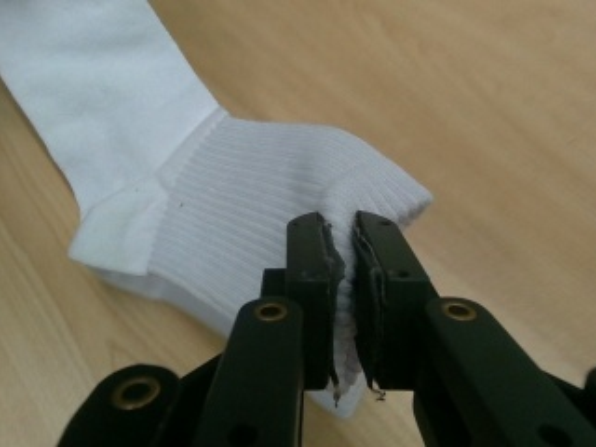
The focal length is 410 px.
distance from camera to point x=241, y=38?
27.0 centimetres
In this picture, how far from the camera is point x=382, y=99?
23.3 centimetres
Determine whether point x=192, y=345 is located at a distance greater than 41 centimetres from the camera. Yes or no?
no
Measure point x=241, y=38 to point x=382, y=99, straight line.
10.8 centimetres
